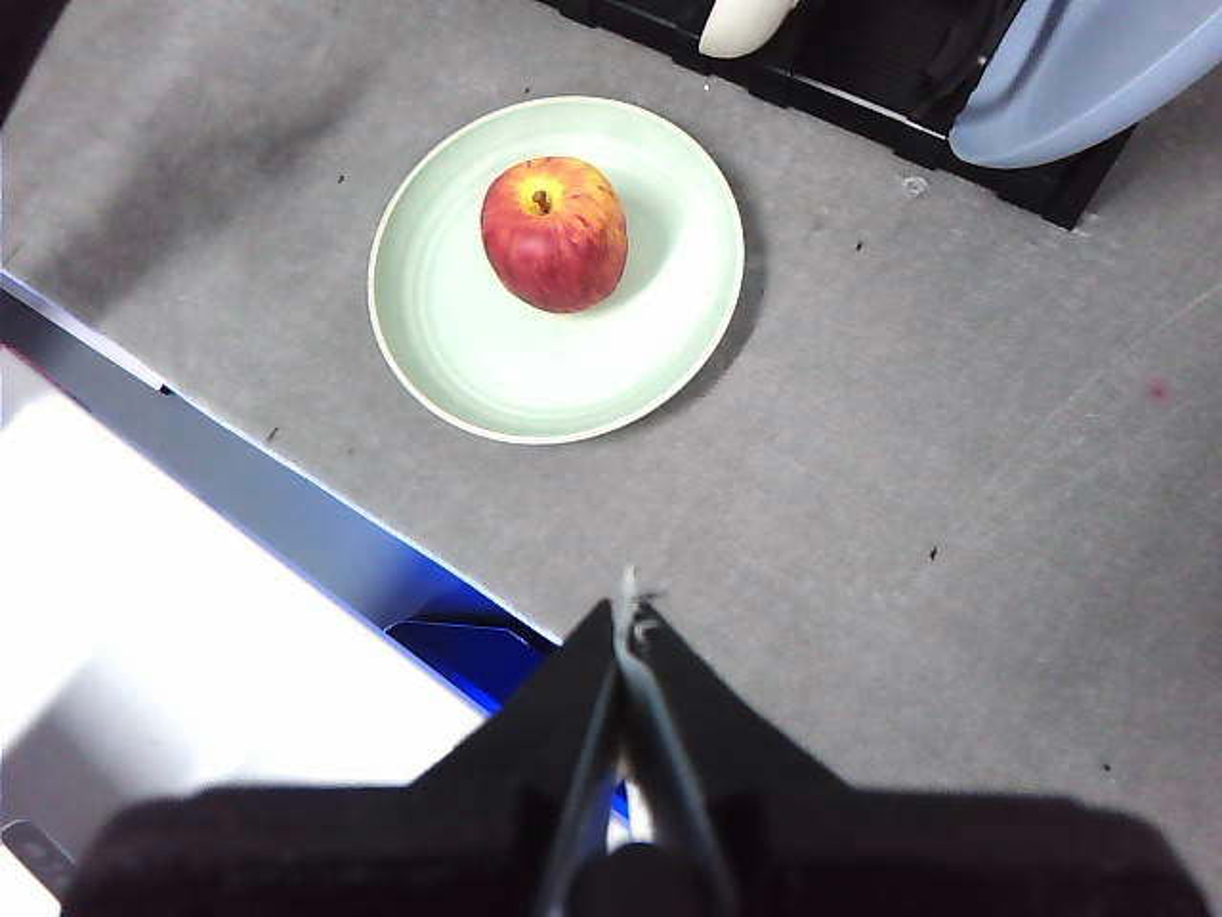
[request] Provide the 3D position vector of the apple in the camera's frame, axes x right, y down, z forward, in meters.
[reply] (-0.033, -0.102, 0.400)
